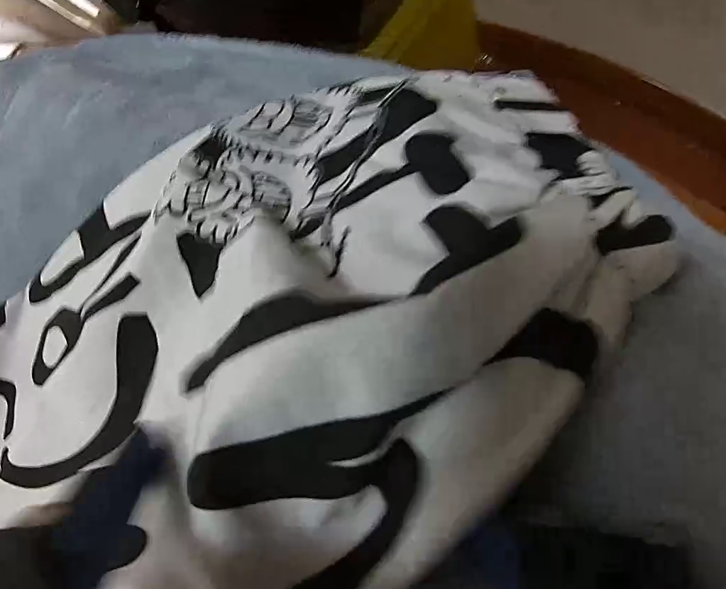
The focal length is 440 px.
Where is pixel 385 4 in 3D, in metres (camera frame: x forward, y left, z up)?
(0.518, -0.048, 0.408)

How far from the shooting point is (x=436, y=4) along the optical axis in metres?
0.556

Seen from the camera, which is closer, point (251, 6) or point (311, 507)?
point (311, 507)

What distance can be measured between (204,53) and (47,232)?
0.156 m

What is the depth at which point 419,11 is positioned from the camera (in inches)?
21.64

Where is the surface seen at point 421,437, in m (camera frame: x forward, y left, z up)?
(0.077, -0.011, -0.026)

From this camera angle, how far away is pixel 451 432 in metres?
0.076

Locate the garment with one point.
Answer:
(326,334)

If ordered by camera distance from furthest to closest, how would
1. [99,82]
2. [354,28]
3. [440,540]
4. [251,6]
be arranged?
[354,28] > [251,6] > [99,82] > [440,540]

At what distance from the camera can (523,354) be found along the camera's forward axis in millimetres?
82

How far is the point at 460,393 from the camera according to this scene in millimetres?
79

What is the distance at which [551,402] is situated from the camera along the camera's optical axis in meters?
0.080

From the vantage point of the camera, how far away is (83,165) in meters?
0.220

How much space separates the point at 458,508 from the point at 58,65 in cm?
48.3

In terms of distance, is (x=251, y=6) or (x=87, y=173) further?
(x=251, y=6)

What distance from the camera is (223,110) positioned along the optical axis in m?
0.202

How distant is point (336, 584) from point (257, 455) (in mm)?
31

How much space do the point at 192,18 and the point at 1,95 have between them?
274mm
